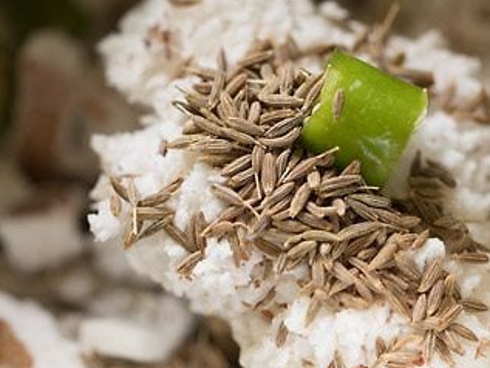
Q1. what length is the pile of cumin seeds near [311, 212]
A1. 0.035 m.

